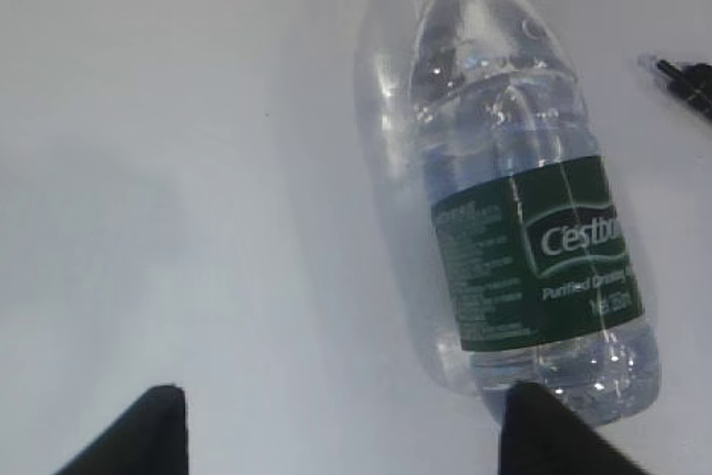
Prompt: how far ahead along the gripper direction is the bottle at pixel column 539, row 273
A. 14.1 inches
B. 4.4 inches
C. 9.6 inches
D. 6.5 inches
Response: B.

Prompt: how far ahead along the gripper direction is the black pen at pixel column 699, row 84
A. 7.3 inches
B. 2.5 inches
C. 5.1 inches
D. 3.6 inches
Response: A.

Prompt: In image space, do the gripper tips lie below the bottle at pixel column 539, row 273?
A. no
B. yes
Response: B.

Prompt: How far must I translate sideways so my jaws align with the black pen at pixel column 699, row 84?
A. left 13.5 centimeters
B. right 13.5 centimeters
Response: B.

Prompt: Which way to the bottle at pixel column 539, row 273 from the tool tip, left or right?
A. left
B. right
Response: B.

